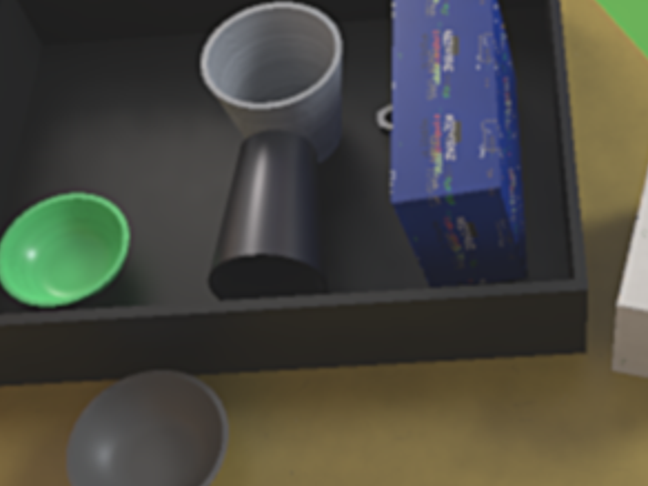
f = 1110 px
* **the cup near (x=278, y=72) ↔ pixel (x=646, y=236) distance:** 11.9 in.
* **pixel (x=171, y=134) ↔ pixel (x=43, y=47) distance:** 5.8 in.
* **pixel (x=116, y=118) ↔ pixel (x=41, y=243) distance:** 4.7 in.
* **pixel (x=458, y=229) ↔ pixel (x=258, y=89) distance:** 8.5 in.
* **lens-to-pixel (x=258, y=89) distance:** 31.3 in.
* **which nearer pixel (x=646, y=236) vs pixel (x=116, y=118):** Pixel (x=646, y=236).
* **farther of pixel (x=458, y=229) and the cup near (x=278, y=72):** The cup near (x=278, y=72).
